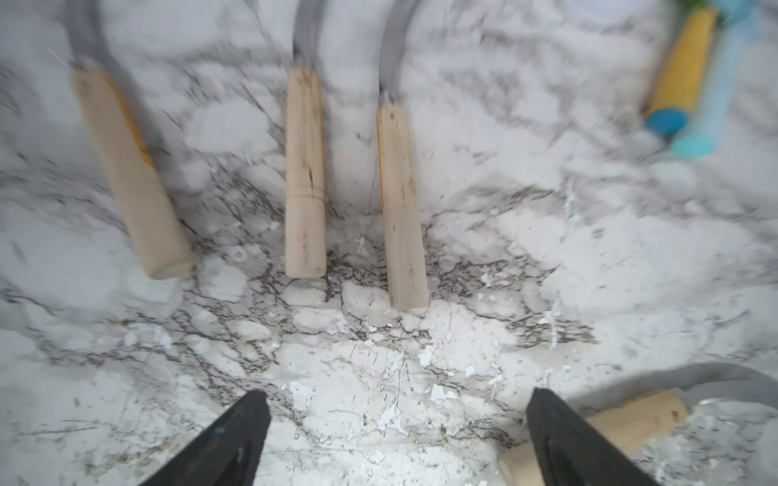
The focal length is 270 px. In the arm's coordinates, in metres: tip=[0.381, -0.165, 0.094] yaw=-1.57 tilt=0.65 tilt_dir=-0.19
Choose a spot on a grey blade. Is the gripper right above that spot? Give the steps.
Grey blade: pixel (393, 44)
Going straight down, the gripper lands at: (375, 354)
Gap right in the image ≈ 0.012 m
Gap up in the image ≈ 0.204 m
Image right, in the arm's axes = (cos(yaw), sin(yaw)) = (cos(-1.57), sin(-1.57)) = (0.001, -1.000)
Image up, in the arm's axes = (-sin(yaw), cos(yaw)) = (1.000, 0.001)
Move = gap right × image right + gap up × image up = 0.012 × (0.001, -1.000) + 0.204 × (1.000, 0.001) = (0.204, -0.012) m
New position = tip + move = (0.381, -0.165) + (0.204, -0.012) = (0.585, -0.177) m
Distance to move = √(0.204² + (-0.012)²) = 0.204 m
Lined up (within 0.02 m)? 0.204 ≥ 0.02, so no
